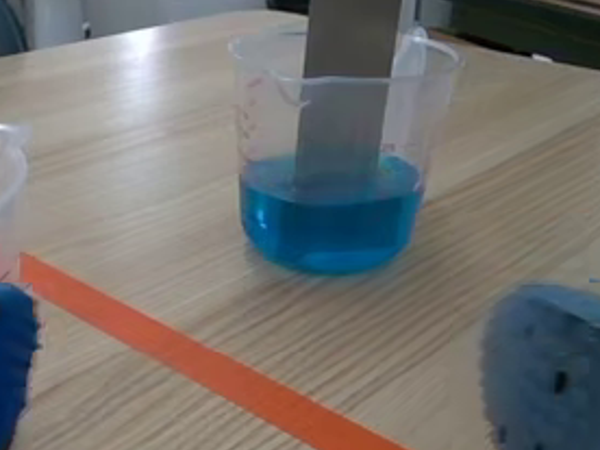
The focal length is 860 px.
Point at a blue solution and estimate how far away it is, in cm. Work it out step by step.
Location: (318, 229)
Endpoints: (241, 212), (415, 216)
Size in the image = sqrt((415 - 241)^2 + (216 - 212)^2) = 174 px
Real size: about 7.2 cm
Depth = focal length * real size / size in the image = 860 * 7.2 / 174 = 35.6 cm
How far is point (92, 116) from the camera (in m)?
0.55
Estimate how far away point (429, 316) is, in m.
0.33
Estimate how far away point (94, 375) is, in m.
0.29
